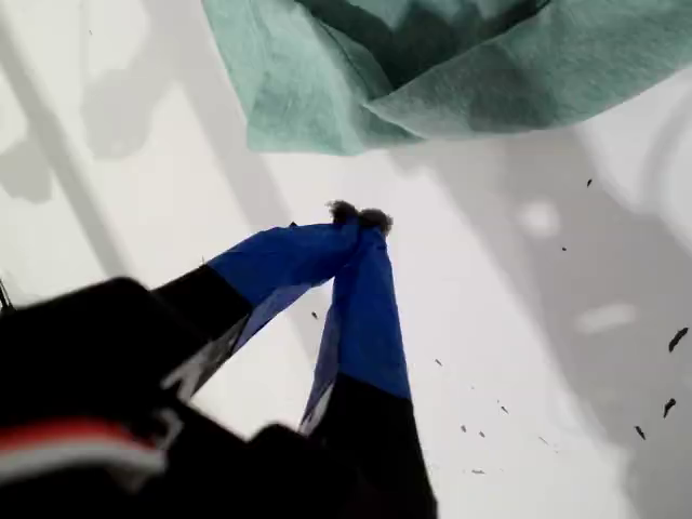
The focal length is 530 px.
How much distance separates the camera from the surface at column 40, row 89?
A: 646 mm
B: 350 mm
C: 190 mm
B
